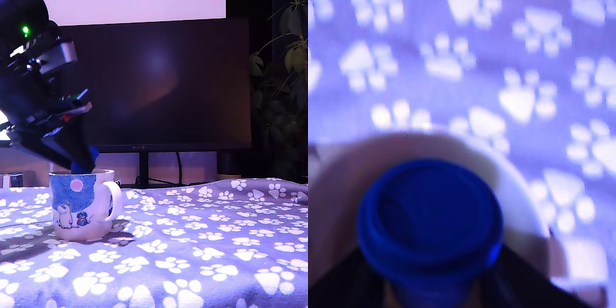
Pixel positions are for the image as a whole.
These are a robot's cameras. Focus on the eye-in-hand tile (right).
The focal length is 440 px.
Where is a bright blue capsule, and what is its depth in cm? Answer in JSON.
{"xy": [430, 226], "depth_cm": 9.3}
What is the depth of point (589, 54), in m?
0.258
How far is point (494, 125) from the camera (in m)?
0.238
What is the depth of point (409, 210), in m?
0.095
